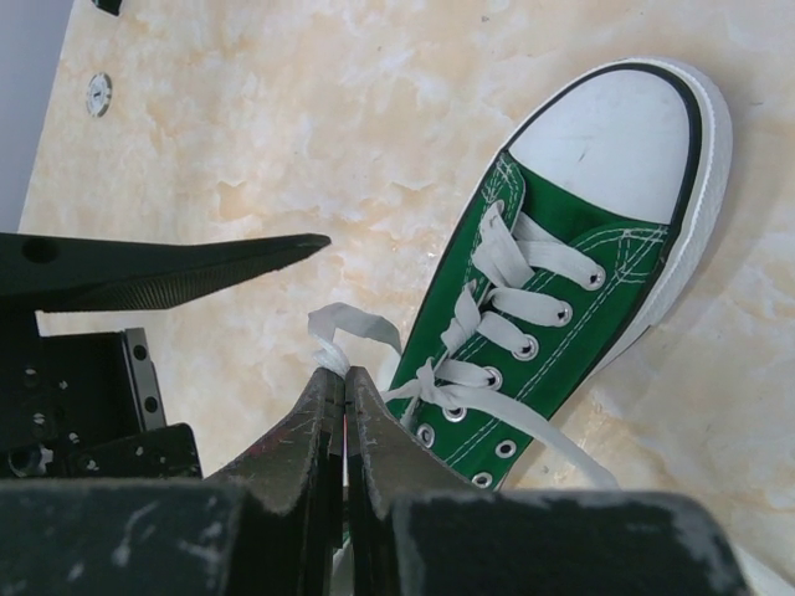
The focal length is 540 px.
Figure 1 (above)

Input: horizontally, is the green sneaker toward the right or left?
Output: Right.
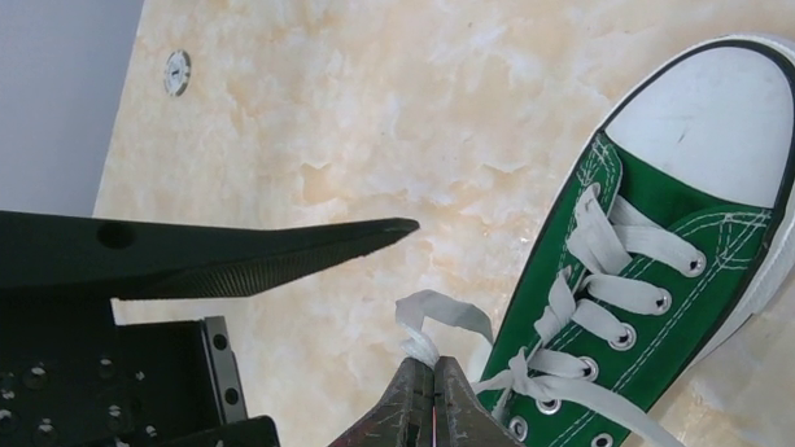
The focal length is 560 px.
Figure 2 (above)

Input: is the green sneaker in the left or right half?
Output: Right.
